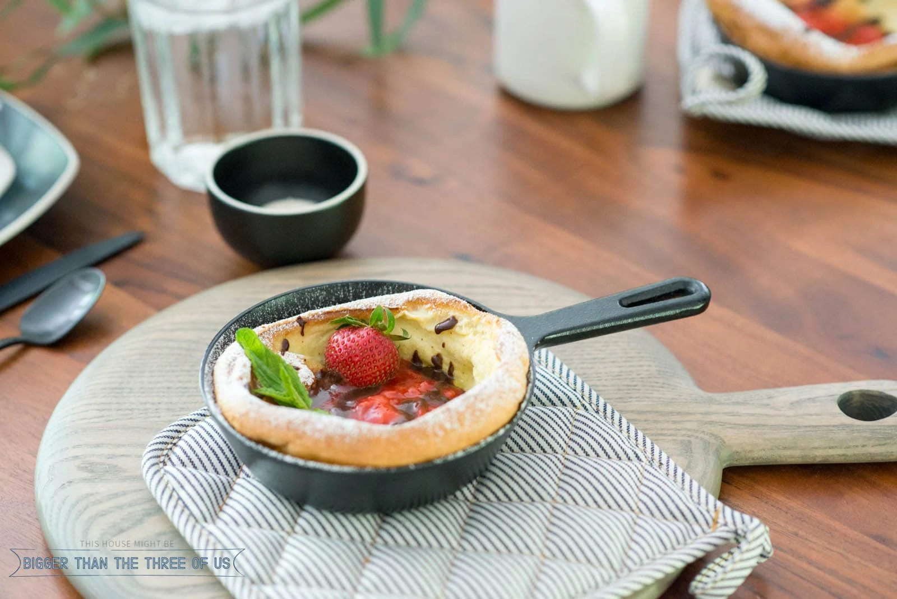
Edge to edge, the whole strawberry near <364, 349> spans 3.8 cm.
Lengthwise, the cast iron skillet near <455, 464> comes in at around 23.2 cm.
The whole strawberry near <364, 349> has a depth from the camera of 74.1 cm.
